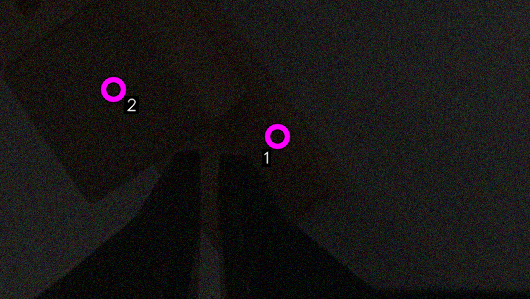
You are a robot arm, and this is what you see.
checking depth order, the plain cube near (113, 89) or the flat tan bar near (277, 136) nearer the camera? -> the plain cube
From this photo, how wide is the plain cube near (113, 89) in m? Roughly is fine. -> 0.04 meters
